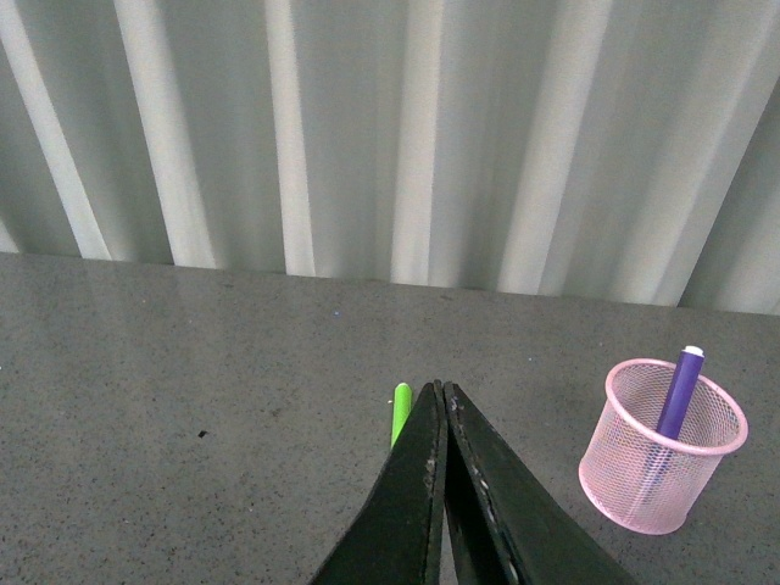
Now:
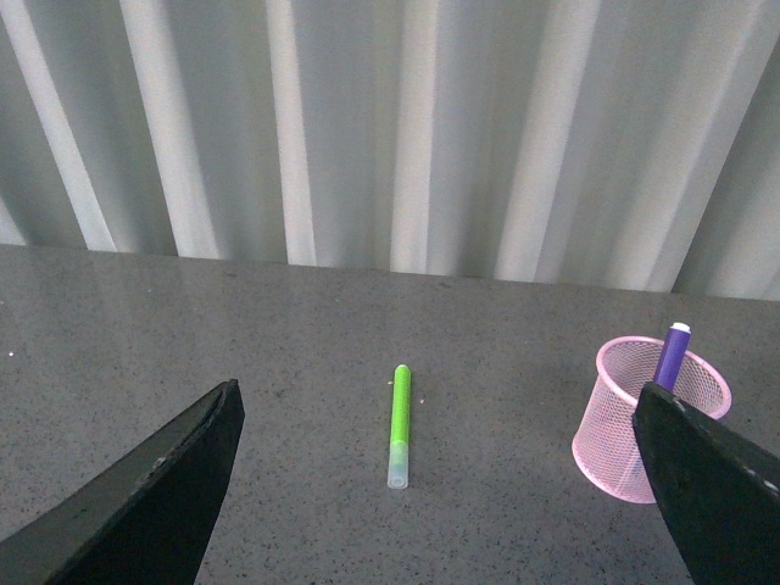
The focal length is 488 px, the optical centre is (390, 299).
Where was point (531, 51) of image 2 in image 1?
[538, 60]
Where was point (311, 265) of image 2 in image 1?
[310, 275]
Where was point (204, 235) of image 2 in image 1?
[200, 244]
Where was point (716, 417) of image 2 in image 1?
[732, 449]
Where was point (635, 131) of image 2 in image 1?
[643, 141]
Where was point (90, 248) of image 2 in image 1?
[84, 256]
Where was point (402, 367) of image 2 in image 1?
[403, 385]
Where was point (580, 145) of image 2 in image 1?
[587, 156]
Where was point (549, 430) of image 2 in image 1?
[554, 454]
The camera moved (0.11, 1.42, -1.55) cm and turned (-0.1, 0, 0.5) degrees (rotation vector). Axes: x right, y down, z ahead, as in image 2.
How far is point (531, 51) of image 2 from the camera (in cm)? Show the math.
Match in image 1: (538, 60)
Lens distortion: small
Corrected for the turn = (538, 60) rotated by (0.1, 0, -0.5) degrees = (536, 58)
Disparity in y = 58 - 51 = 7 px, too small to triangulate
Depth: about 52.8 cm
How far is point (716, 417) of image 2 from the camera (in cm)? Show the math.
Match in image 1: (732, 449)
Lens distortion: small
Corrected for the turn = (732, 449) rotated by (0.1, 0, -0.5) degrees = (733, 445)
Disparity in y = 445 - 417 = 28 px
Pixels from centre = 445 - 299 = 146 px
Depth = (focal length * move down - pixels from centre * move ahead) / disparity = (488 * 1.42 - 146 * (-1.55)) / 28 = (692.96 - (-226.3)) / 28 = 919.26 / 28 = 32.8 cm
